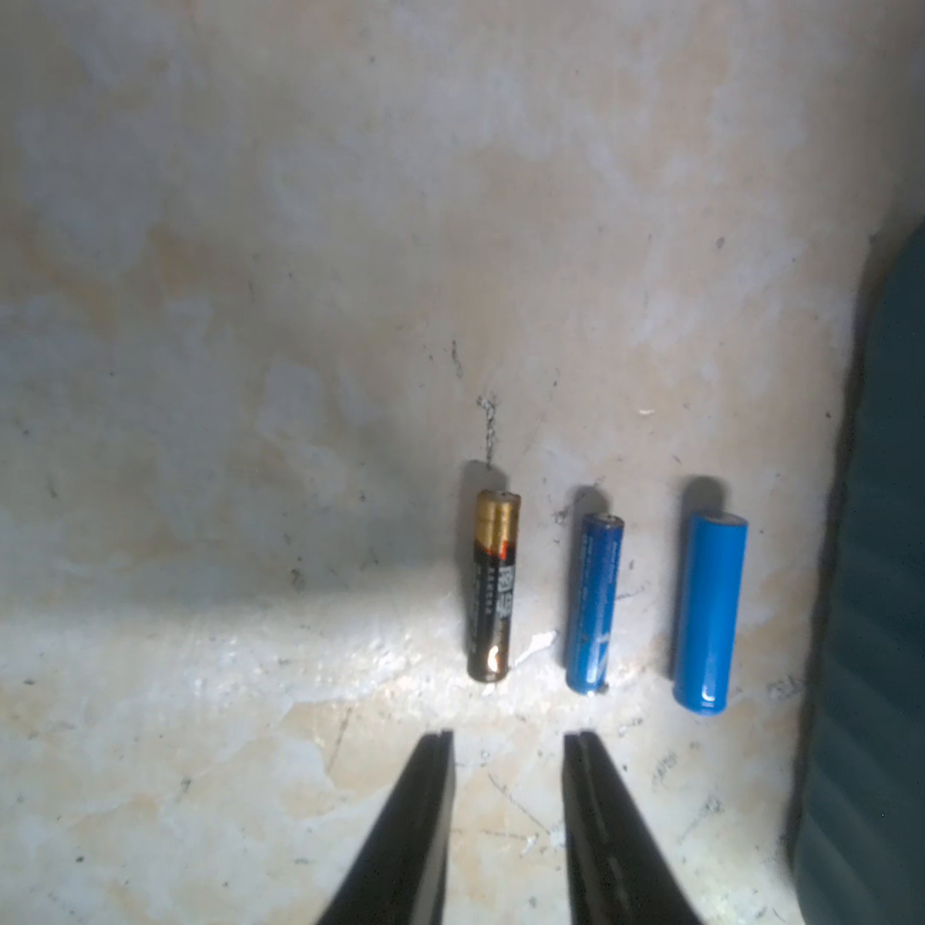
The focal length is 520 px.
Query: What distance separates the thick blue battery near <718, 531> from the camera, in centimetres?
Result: 13 centimetres.
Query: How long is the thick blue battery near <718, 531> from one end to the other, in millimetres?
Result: 49 millimetres.
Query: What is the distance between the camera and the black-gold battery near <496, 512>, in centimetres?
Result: 12 centimetres.
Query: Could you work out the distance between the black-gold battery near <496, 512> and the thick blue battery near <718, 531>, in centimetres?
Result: 5 centimetres.
